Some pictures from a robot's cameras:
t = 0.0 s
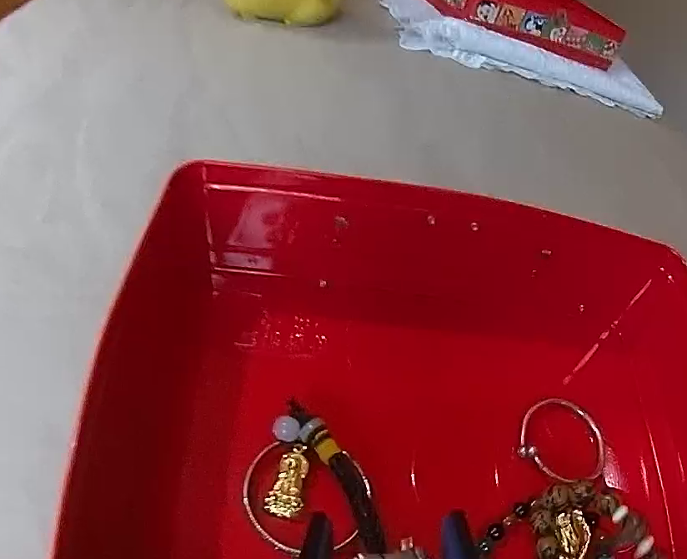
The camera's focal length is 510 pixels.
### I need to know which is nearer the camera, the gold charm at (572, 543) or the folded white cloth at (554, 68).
gold charm

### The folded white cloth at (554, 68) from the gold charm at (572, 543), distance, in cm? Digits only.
51.9

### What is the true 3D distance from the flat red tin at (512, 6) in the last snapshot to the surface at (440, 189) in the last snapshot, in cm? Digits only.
44.3

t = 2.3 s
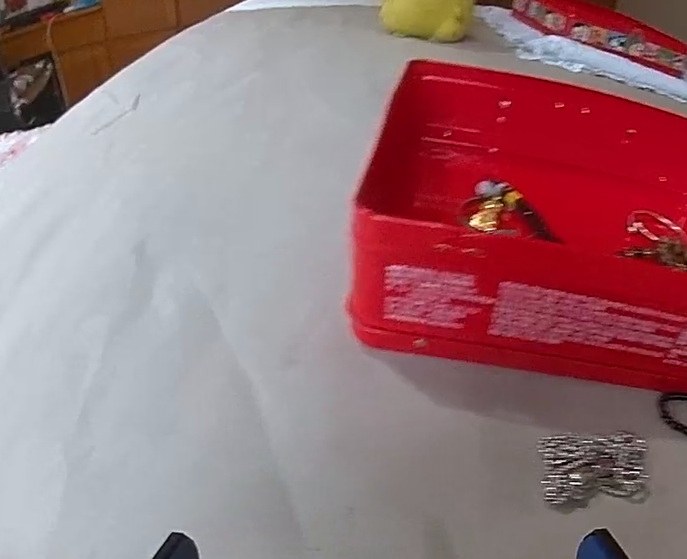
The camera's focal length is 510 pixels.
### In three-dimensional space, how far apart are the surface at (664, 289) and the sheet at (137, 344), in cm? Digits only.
22.9

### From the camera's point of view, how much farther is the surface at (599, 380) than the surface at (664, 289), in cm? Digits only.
3.6

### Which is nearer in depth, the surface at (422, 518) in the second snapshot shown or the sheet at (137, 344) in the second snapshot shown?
surface at (422, 518) in the second snapshot shown

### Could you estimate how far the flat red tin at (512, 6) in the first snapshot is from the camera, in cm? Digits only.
52.1

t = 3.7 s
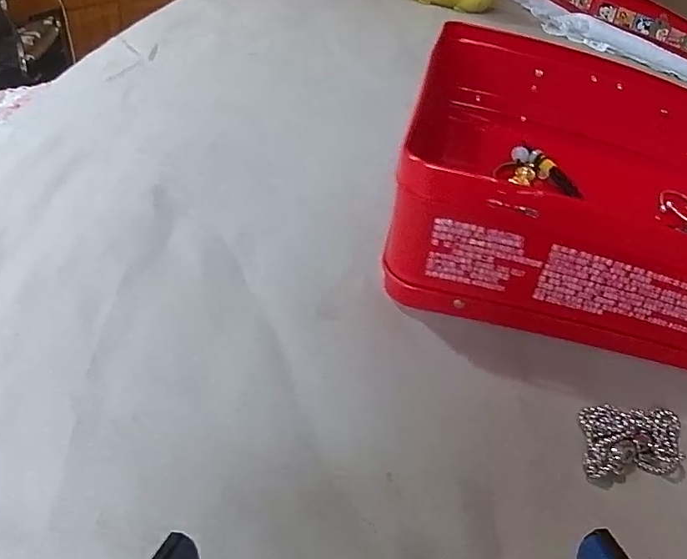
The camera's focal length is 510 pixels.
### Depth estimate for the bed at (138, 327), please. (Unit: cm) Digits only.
19.9

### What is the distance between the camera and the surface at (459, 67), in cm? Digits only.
34.8

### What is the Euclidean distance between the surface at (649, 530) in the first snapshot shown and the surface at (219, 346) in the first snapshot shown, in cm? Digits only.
22.2

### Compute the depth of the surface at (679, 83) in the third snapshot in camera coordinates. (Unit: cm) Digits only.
58.2

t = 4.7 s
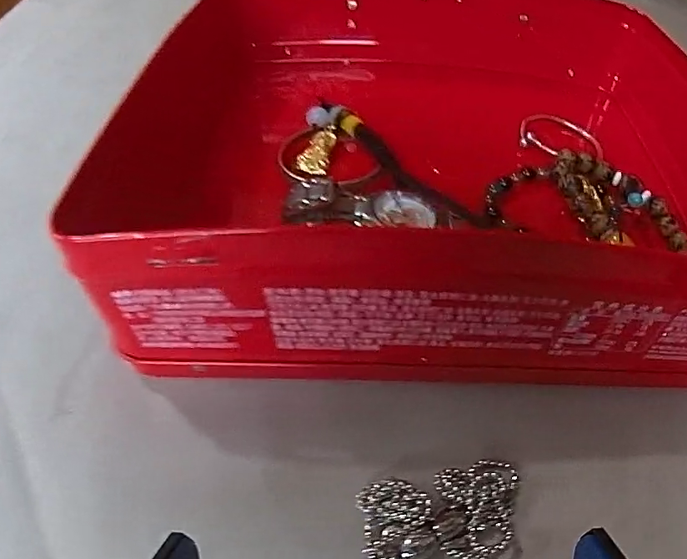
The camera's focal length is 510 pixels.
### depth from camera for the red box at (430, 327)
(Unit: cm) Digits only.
13.9

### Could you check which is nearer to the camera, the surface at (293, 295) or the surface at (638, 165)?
surface at (293, 295)

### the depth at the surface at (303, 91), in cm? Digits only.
28.4

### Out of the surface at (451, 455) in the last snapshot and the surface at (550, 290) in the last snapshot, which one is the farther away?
surface at (451, 455) in the last snapshot

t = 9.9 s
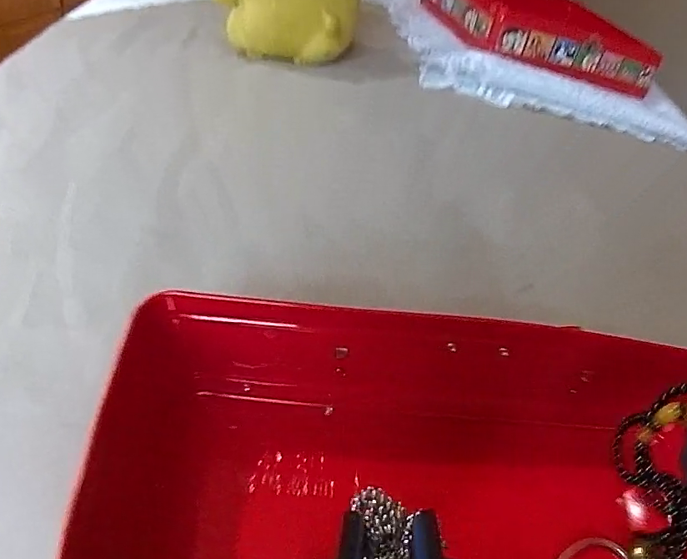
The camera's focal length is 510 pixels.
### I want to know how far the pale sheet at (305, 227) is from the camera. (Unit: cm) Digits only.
30.4

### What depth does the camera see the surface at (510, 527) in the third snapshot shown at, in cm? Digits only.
14.1

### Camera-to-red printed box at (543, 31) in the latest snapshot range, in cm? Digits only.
47.5

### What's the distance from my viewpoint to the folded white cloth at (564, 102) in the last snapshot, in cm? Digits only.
47.5

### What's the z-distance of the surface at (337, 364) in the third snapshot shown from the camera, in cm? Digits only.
18.7

